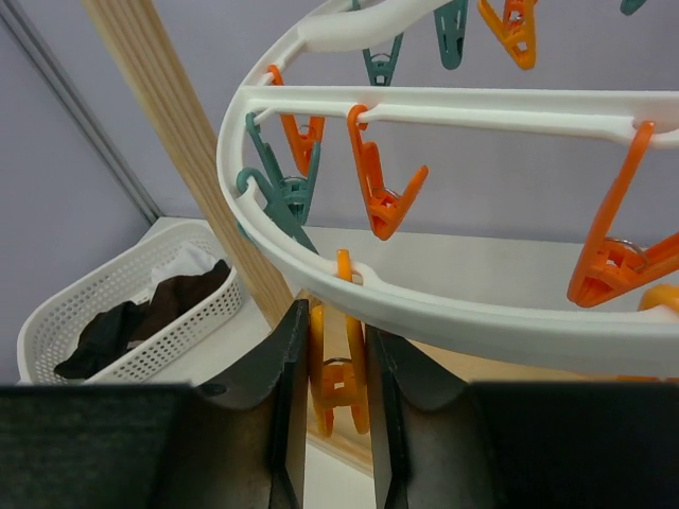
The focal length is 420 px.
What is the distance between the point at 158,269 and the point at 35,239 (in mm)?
224

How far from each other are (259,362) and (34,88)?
0.89 m

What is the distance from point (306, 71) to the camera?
0.60 metres

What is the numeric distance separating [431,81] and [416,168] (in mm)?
144

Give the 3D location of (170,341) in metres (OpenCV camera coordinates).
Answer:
(-0.262, 0.125, 0.626)

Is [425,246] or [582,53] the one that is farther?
[425,246]

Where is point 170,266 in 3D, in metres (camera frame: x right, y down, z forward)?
(-0.328, 0.014, 0.783)

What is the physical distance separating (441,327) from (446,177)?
590 millimetres

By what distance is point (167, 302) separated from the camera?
2.261ft

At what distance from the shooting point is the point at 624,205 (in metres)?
0.59

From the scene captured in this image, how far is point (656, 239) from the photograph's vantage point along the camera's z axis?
2.021ft

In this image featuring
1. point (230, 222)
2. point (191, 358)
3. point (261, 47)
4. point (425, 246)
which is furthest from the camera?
point (425, 246)

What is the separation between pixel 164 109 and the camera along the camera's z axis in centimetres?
34.8

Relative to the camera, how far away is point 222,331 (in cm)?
69.0

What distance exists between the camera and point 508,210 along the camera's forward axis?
663mm

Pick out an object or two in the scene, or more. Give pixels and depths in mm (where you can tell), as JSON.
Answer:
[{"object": "ring", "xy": [446, 313]}, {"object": "orange clip", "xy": [340, 371], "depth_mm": 133}]

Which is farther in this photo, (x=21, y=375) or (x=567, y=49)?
(x=21, y=375)

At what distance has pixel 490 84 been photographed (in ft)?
1.74
